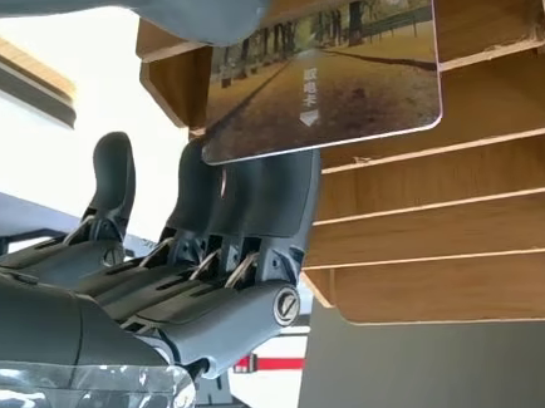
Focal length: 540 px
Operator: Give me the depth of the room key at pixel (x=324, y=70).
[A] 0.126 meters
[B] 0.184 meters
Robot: [A] 0.126 meters
